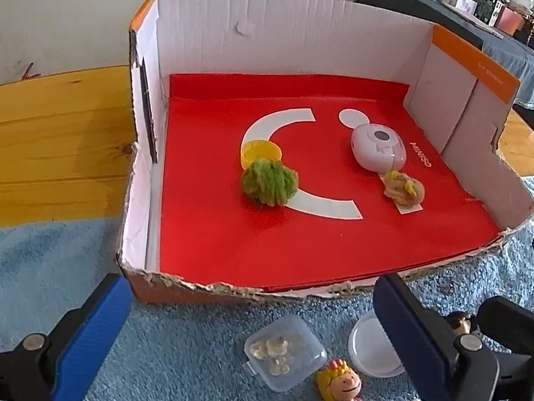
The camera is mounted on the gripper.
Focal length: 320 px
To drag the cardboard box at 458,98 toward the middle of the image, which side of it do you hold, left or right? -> left
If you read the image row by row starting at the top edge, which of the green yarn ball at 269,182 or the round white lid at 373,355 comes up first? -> the green yarn ball
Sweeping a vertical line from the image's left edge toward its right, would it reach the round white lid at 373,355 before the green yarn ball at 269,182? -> no
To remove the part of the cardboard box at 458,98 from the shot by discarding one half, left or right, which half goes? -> right
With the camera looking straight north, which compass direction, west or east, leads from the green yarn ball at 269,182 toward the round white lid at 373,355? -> east
